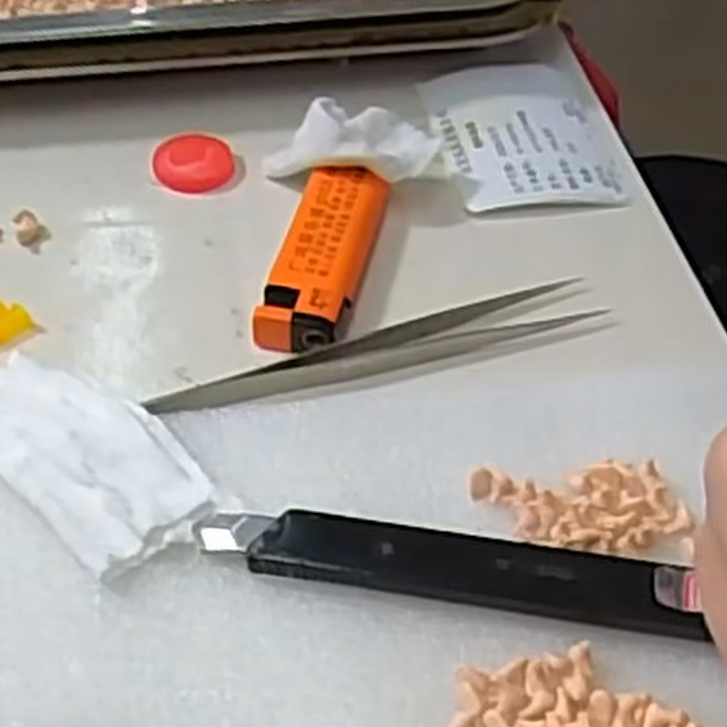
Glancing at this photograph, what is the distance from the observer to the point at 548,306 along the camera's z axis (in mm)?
310

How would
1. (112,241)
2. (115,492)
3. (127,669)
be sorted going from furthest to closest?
(112,241) > (115,492) > (127,669)

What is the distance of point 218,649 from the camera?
228 mm

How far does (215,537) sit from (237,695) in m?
0.039

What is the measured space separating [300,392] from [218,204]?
0.088m

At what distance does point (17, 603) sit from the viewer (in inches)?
9.21

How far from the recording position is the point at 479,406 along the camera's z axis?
28.4 cm

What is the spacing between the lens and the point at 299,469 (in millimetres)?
263

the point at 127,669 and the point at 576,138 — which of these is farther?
the point at 576,138

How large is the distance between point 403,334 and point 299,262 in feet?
0.118

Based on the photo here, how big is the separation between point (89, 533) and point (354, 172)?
0.143 meters

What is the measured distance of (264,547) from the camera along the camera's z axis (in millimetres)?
238

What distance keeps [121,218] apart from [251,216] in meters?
0.040

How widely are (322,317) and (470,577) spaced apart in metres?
0.088

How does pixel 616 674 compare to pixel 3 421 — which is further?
pixel 3 421

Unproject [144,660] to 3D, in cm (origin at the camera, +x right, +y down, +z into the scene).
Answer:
(-4.6, 6.2, 22.6)

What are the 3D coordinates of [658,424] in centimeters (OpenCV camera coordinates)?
(7.6, 1.6, 27.9)

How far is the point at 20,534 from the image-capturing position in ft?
0.800

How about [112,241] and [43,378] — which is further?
[112,241]

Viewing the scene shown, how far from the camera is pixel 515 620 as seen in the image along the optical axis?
235 mm

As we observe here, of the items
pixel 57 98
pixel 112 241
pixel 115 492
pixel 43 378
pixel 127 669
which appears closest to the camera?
pixel 127 669

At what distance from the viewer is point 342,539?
24.1cm

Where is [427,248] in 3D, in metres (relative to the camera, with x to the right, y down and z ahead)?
(0.019, -0.034, 0.328)
